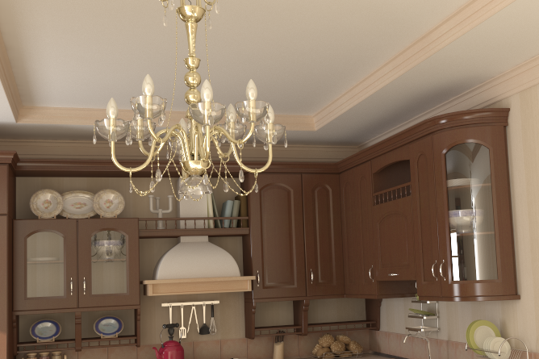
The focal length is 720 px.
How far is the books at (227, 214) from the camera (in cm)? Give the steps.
Edge pixels: (228, 199), (224, 228)
True size ≈ 21.4 cm
Size in pixels = √((228 - 224)² + (228 - 199)²) = 29 px
Depth = focal length · true size / size in pixels = 720 · 21.4 / 29 = 531.3 cm
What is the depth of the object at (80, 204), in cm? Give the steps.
Edge pixels: (60, 213), (96, 213)
True size ≈ 25.4 cm
Size in pixels = 96 - 60 = 36 px
Depth = focal length · true size / size in pixels = 720 · 25.4 / 36 = 508.0 cm
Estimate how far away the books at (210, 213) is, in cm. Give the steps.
Edge pixels: (210, 193), (211, 228)
True size ≈ 26.1 cm
Size in pixels = √((211 - 210)² + (228 - 193)²) = 35 px
Depth = focal length · true size / size in pixels = 720 · 26.1 / 35 = 536.9 cm
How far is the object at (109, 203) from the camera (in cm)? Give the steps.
Edge pixels: (93, 203), (124, 203)
True size ≈ 22.2 cm
Size in pixels = 124 - 93 = 31 px
Depth = focal length · true size / size in pixels = 720 · 22.2 / 31 = 515.6 cm
